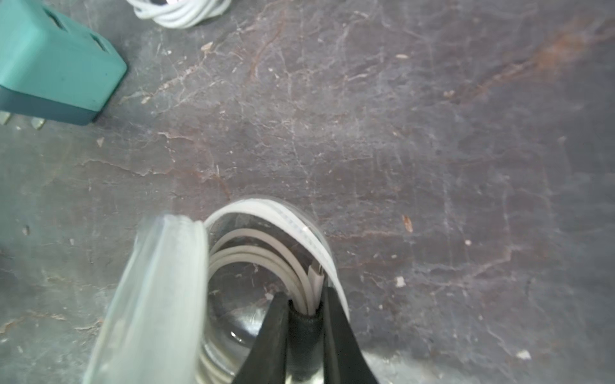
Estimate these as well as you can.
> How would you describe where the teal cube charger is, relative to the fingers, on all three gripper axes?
Left: 11.6 centimetres, up: 8.9 centimetres and forward: 5.2 centimetres
